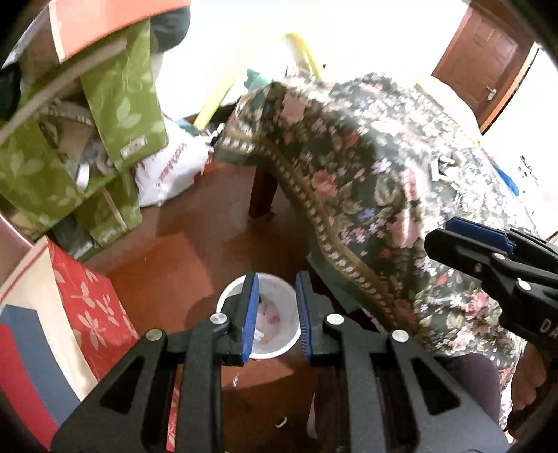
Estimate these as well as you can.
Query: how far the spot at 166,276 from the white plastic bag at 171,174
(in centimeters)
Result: 33.3 cm
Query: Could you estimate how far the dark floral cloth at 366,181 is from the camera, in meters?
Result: 0.282 m
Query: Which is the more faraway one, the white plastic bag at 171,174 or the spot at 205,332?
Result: the white plastic bag at 171,174
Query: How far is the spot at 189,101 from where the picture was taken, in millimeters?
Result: 767 mm
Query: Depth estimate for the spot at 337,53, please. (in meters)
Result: 0.982 m
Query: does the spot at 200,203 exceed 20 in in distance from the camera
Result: yes
